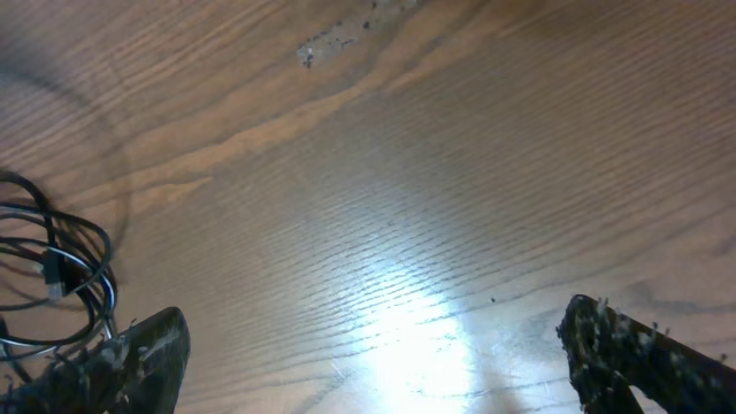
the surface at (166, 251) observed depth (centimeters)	29
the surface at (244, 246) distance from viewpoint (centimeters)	28
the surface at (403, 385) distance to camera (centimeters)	29
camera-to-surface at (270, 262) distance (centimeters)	28
